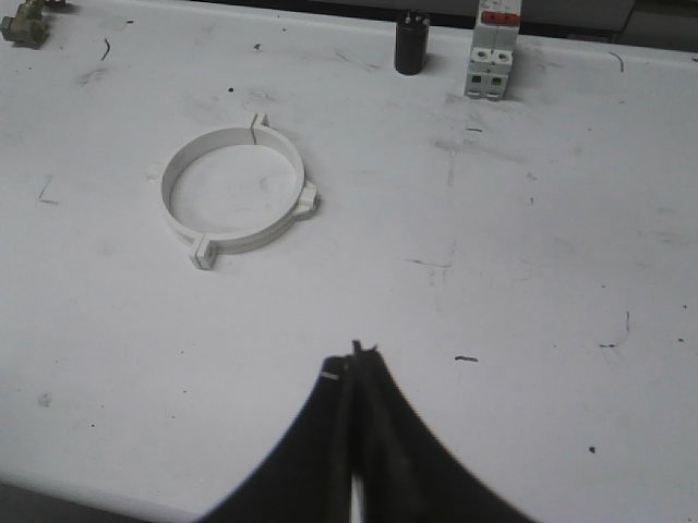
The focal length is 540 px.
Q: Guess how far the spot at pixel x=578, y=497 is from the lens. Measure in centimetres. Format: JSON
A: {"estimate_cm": 32.7}
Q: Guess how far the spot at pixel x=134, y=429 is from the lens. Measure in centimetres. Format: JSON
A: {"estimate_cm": 35.9}
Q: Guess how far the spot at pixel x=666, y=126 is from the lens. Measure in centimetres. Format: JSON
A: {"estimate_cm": 47.3}
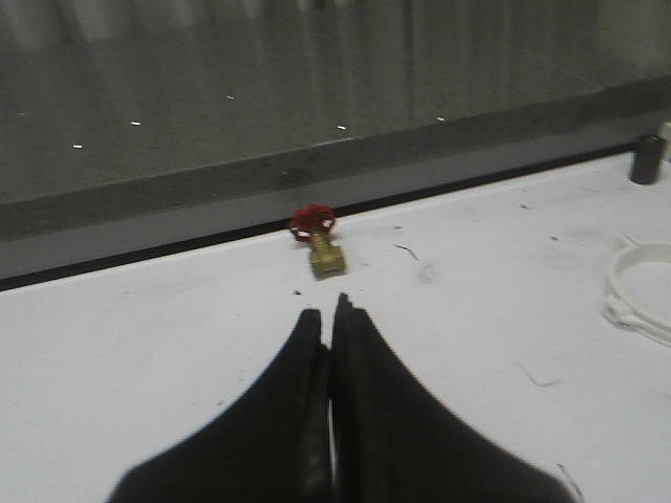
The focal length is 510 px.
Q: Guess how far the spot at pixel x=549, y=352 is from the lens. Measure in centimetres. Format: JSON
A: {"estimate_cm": 40.9}
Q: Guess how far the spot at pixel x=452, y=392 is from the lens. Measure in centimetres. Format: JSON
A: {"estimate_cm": 38.5}
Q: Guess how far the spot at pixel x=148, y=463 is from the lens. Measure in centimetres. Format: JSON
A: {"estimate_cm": 6.2}
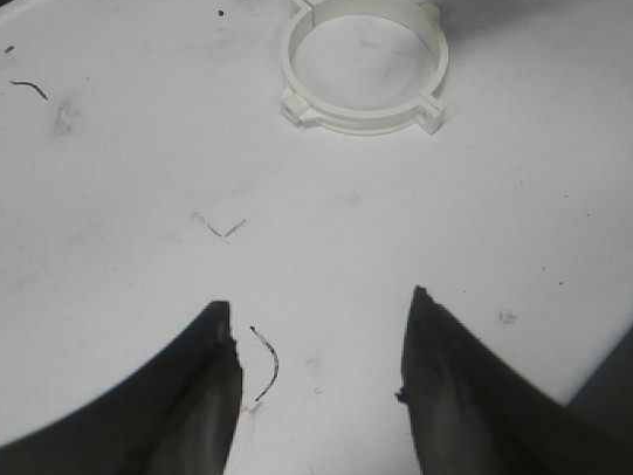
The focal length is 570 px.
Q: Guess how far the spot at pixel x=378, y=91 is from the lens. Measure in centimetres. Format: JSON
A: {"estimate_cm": 41.3}
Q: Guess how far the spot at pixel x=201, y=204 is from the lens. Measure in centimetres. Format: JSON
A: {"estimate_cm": 37.5}
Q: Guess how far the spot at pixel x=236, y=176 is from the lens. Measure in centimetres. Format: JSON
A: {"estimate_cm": 38.4}
